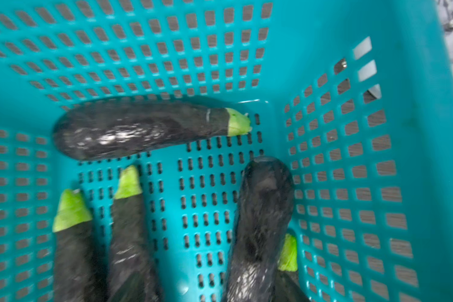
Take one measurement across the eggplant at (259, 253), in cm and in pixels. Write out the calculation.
True size ≈ 3.0 cm
Edge pixels: (231, 249), (278, 257)
Size in pixels = sqrt((278 - 231)^2 + (257 - 249)^2) = 48 px
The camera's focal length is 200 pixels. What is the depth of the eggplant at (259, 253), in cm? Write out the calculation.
Depth = focal length * true size / size in pixels = 200 * 3.0 / 48 = 12.5 cm
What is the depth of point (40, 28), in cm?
10.9
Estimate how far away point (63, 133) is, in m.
0.144
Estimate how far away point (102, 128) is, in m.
0.144
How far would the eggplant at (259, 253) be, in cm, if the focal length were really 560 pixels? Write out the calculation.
Depth = focal length * true size / size in pixels = 560 * 3.0 / 48 = 35.0 cm
